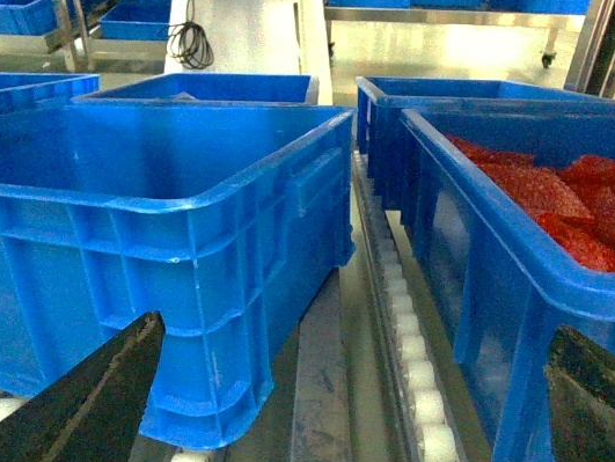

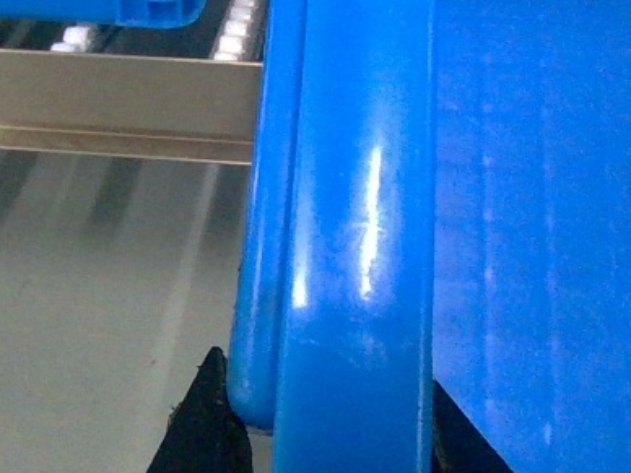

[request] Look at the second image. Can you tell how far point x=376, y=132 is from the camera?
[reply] 2.9in
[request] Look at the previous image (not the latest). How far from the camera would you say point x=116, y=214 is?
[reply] 8.9in
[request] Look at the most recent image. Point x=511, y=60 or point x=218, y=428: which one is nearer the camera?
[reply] point x=218, y=428
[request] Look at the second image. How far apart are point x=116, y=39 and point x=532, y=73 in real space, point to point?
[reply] 19.2in
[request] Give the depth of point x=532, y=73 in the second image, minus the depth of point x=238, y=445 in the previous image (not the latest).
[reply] -2.9in
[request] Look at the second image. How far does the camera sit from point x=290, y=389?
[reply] 2.6in
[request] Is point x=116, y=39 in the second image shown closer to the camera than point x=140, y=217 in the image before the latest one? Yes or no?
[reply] no
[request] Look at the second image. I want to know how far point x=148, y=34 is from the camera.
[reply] 26.4in
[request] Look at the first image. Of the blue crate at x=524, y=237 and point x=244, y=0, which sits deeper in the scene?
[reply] point x=244, y=0
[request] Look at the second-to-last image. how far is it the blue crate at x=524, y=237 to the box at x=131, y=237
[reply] 7.9in
